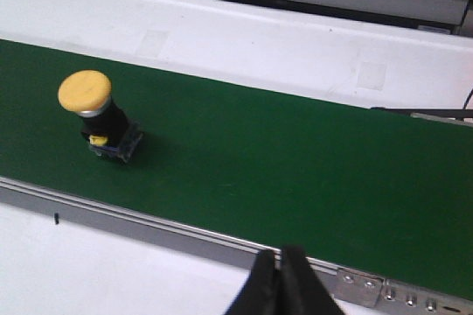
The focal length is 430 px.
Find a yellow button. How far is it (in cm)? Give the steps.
Location: (84, 91)
Opposite edges: (59, 91), (110, 91)
Apparent size = 110 - 59 = 51 px
Actual size ≈ 3.7 cm
Depth = focal length * actual size / apparent size = 430 * 3.7 / 51 = 31.2 cm
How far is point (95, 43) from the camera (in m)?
0.56
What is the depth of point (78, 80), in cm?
32.3
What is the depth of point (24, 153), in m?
0.38
